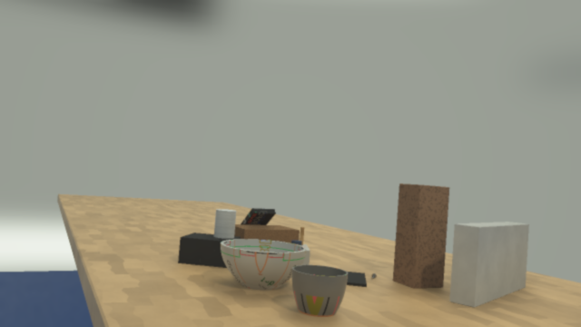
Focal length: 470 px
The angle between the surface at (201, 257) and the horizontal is 90 deg.
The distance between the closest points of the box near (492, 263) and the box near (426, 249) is 0.041 m.
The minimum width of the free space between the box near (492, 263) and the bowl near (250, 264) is 0.177 m.
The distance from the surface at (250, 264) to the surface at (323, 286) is 0.109 m.
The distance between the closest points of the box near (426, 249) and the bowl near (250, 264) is 0.152 m.
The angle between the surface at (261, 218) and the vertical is 52 deg.
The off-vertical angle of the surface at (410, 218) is 0 deg.
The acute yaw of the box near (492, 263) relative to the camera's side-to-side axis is 48 deg.
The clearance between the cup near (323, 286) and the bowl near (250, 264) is 0.035 m.
